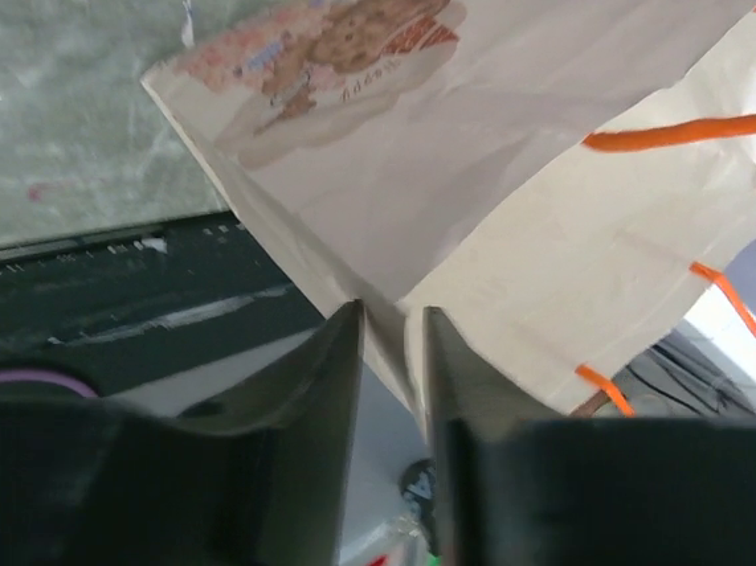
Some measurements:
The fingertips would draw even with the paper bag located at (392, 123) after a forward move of 5.3 centimetres.
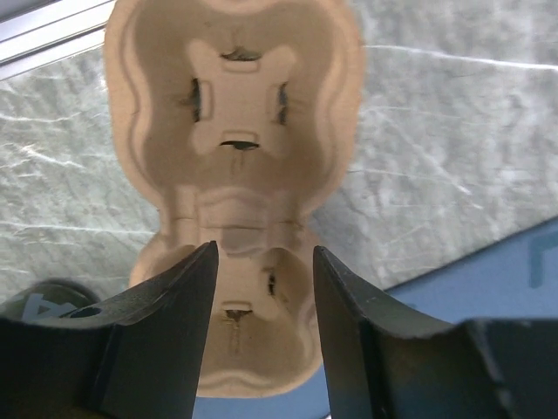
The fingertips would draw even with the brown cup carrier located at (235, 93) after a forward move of 6.4 centimetres.
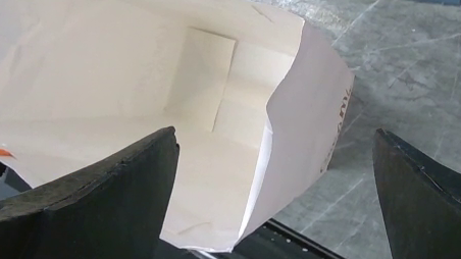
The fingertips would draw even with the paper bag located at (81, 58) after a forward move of 15.3 centimetres.
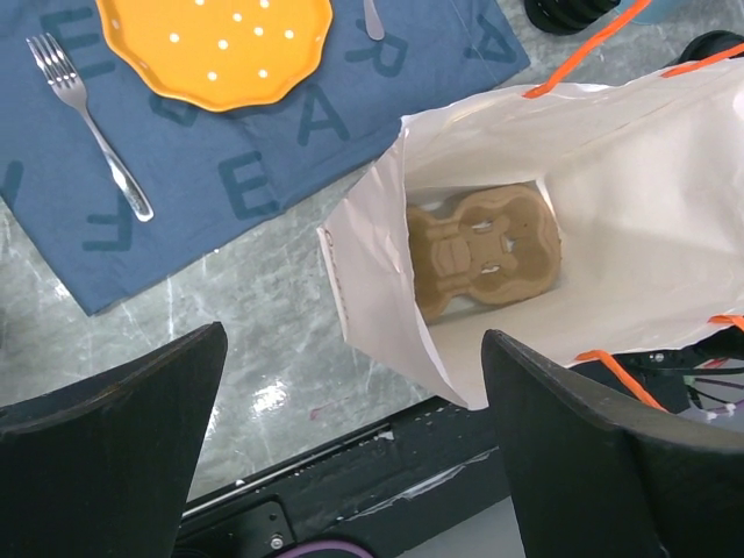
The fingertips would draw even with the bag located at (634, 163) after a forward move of 18.5 centimetres.
